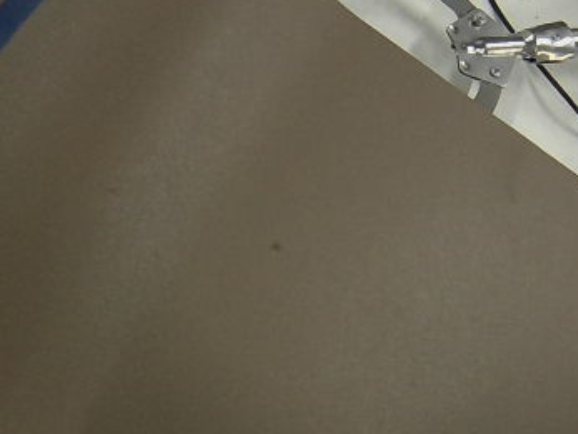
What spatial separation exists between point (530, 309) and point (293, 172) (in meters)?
0.114

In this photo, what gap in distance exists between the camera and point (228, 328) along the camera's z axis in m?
0.262

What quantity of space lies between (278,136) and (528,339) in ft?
0.426

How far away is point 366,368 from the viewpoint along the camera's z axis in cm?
27.8

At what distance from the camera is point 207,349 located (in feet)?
0.840

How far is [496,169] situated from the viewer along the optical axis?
340 millimetres

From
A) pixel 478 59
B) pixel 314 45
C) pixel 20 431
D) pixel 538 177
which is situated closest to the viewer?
pixel 20 431

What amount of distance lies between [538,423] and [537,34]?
0.926 feet

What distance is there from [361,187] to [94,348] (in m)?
0.123

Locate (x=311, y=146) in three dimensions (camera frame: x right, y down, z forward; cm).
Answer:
(0.9, -2.7, 30.5)

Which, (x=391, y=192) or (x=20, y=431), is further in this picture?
(x=391, y=192)

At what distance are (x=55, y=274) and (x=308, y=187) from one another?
10.1 centimetres

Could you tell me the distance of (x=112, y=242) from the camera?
257mm

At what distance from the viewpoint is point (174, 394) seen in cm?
24.6

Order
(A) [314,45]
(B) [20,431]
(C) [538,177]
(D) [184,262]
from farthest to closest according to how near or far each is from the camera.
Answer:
(C) [538,177], (A) [314,45], (D) [184,262], (B) [20,431]

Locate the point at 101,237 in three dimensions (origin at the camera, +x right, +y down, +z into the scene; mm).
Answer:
(-62, 7, 256)

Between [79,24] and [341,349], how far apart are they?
149 mm

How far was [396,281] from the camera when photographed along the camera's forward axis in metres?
0.297

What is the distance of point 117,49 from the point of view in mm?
285

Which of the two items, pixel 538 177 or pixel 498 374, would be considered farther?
pixel 538 177

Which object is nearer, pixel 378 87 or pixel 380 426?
pixel 380 426

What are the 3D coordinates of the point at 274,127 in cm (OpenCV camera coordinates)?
(-0.5, -3.4, 30.1)

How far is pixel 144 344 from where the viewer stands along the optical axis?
0.248 m
